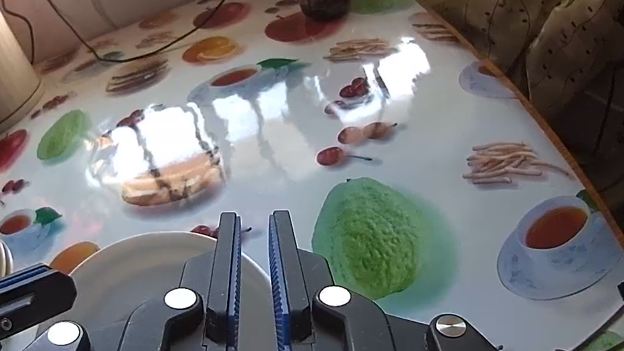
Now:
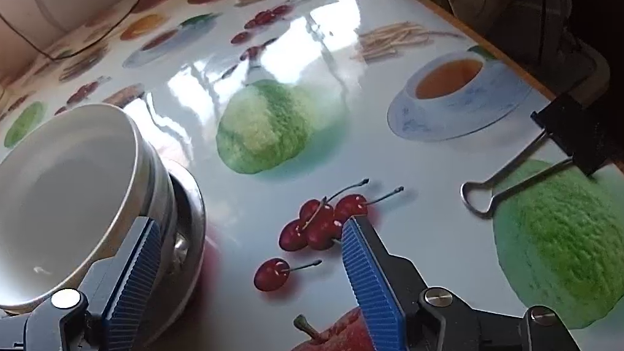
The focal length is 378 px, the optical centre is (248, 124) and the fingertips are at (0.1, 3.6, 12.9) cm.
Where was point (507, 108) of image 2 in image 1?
[600, 273]
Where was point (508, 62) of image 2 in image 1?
[607, 216]
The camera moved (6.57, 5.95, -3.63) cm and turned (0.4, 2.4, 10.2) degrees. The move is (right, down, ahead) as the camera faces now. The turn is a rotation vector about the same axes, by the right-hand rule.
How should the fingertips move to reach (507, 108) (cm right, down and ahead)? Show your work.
In image 1: (600, 273)
Lens distortion: too large to triangulate
Depth by eye ~ 17.9 cm
Right of the camera ~ 14.8 cm
Down from the camera ~ -0.9 cm
Offset = (right, down, depth) - fingertips = (14.8, -0.9, 17.9) - (0.1, 3.6, 12.9) = (14.7, -4.5, 5.0) cm
Is that point where the fingertips would close? no
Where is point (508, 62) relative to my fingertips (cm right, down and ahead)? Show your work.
In image 1: (607, 216)
Lens distortion: too large to triangulate
Depth by eye ~ 20.1 cm
Right of the camera ~ 16.9 cm
Down from the camera ~ -4.1 cm
Offset = (right, down, depth) - fingertips = (16.9, -4.1, 20.1) - (0.1, 3.6, 12.9) = (16.8, -7.7, 7.2) cm
Is that point where the fingertips would close? no
